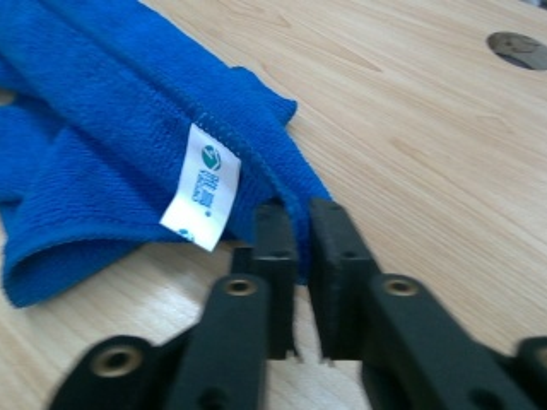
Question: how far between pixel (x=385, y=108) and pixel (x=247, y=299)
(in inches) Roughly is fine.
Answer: Somewhere around 7 in.

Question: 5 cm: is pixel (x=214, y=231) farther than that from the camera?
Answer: Yes.

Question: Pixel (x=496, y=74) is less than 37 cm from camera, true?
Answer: Yes.

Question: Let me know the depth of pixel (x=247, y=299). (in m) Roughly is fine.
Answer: Its depth is about 0.07 m.

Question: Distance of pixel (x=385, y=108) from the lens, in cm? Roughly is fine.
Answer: Roughly 21 cm.

